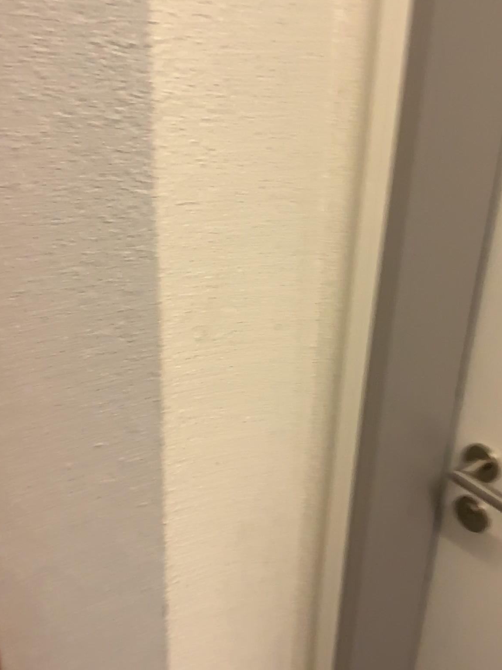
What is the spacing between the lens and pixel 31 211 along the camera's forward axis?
2.11 feet

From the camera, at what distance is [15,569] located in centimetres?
90

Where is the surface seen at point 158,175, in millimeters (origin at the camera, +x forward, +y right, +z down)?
(564, -76, -130)

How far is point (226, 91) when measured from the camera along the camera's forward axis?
0.62 metres

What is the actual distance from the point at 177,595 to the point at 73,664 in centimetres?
26

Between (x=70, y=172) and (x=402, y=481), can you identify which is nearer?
(x=70, y=172)

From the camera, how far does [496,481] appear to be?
910 mm

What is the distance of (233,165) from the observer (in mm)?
661

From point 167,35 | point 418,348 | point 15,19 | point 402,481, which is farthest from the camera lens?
point 402,481

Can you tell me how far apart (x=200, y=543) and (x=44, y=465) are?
20 cm

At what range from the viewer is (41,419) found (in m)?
0.74

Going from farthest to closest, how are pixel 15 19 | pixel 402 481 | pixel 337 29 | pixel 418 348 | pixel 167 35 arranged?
pixel 402 481 → pixel 418 348 → pixel 337 29 → pixel 15 19 → pixel 167 35

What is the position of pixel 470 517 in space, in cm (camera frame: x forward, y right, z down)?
(98, 31, 26)

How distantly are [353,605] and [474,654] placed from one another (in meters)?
0.20

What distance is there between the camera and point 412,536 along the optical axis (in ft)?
3.30

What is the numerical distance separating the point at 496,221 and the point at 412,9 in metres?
0.27

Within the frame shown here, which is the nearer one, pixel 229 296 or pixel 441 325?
pixel 229 296

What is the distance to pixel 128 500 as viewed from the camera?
28.2 inches

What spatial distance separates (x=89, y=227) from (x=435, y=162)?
1.23ft

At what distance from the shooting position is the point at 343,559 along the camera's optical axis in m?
0.96

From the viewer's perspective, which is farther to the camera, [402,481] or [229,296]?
[402,481]

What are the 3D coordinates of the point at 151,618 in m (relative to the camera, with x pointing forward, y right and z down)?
(0.76, -0.10, 0.30)

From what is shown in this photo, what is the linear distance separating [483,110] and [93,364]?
49 centimetres
